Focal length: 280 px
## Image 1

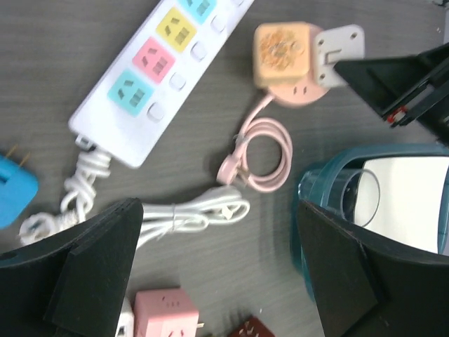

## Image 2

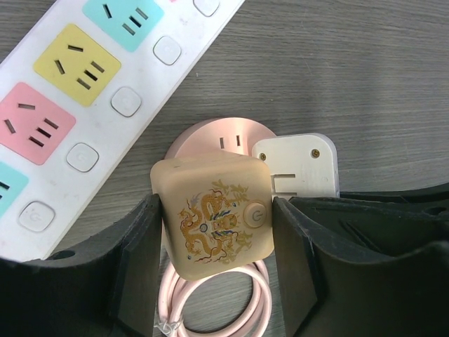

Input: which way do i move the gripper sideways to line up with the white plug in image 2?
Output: right
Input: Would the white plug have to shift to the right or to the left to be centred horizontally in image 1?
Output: right
